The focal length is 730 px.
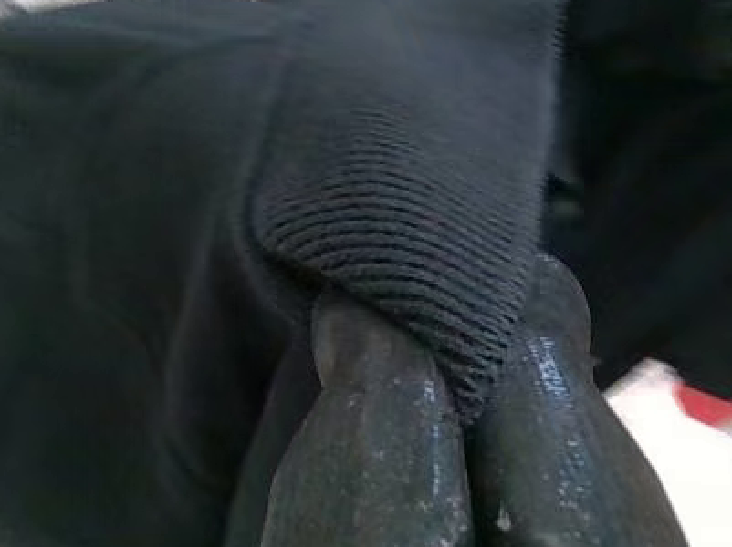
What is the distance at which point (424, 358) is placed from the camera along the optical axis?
6.7 centimetres

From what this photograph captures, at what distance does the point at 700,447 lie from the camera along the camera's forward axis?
85.7cm

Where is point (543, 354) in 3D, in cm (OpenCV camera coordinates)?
(1.6, 0.8, 6.8)

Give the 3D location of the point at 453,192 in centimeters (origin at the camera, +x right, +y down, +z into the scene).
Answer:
(0.9, -0.9, 8.0)

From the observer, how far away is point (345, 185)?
0.272 feet

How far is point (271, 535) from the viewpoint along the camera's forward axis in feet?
0.20

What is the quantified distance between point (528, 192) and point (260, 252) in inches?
1.28

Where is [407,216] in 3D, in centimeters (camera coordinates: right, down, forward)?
(0.4, -0.6, 7.6)

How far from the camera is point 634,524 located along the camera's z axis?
56mm

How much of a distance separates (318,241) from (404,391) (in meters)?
0.02

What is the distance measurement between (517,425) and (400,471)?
0.038 feet

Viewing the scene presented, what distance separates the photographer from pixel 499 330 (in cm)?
6.9

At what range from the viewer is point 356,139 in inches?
3.50

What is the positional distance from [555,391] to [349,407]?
0.060 feet

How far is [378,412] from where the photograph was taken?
0.201 feet

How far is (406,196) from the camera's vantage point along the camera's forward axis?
0.08m
